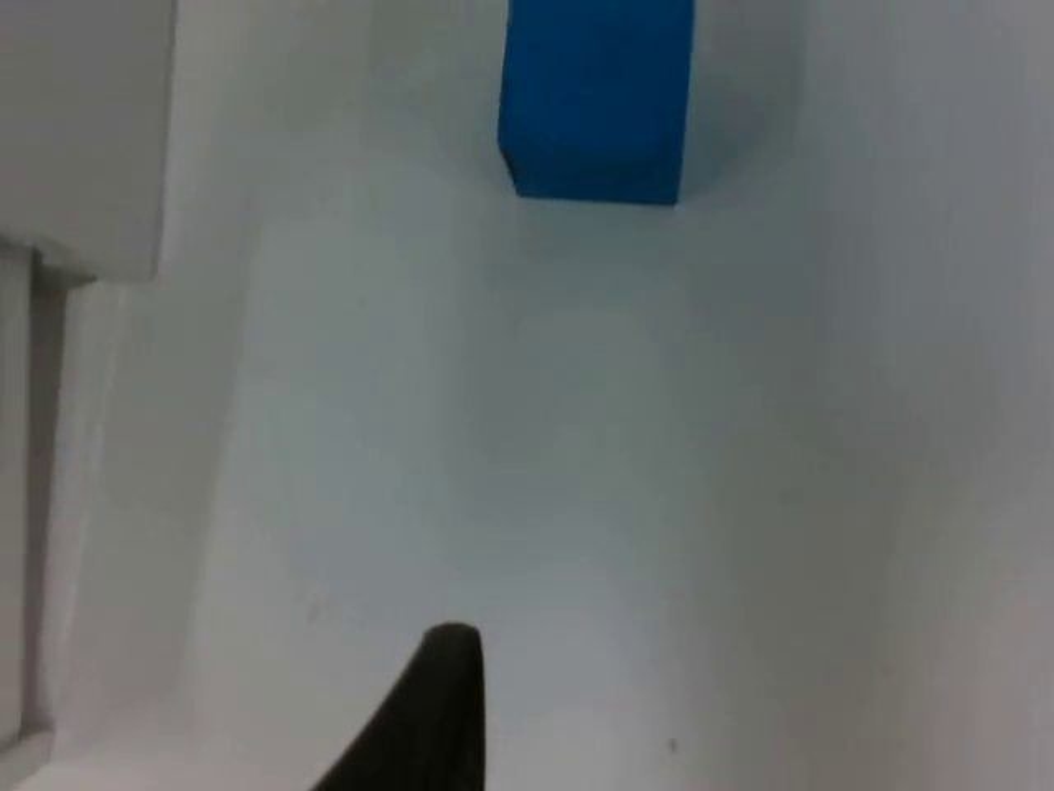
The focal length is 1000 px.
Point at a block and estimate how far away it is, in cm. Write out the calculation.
Position in the image: (596, 96)
Endpoints: (501, 93), (687, 103)
Size in pixels = √((687 - 501)² + (103 - 93)²) = 186 px
Physical size ≈ 4.6 cm
Depth = focal length × physical size / size in pixels = 1000 × 4.6 / 186 = 24.7 cm
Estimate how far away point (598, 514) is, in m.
0.294
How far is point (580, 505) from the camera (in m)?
0.295
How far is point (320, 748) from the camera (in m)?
0.299
